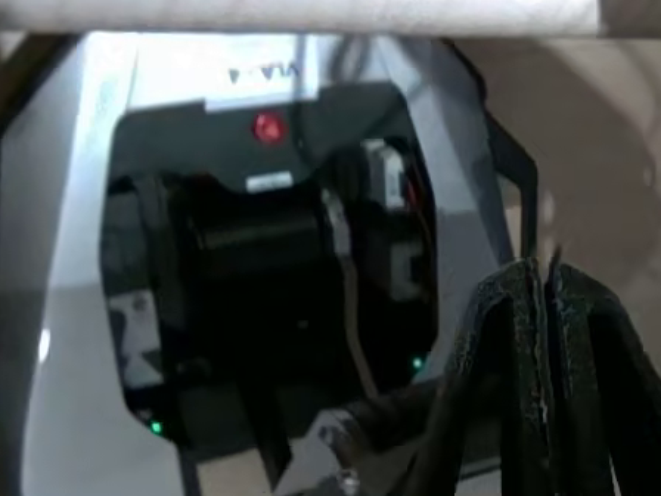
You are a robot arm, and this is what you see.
(1) How far does the camera sit from pixel (x=196, y=431) (inches)?
Solution: 36.2 inches
(2) How far is pixel (x=208, y=0) from where the picture was taken (inches)?
Solution: 12.8 inches
(3) Please report the distance between the lens and pixel (x=154, y=108). [inches]
Solution: 31.0 inches
(4) Along the optical axis, what's the offset from pixel (x=297, y=2) to pixel (x=371, y=171) (inches)?
Solution: 21.0 inches
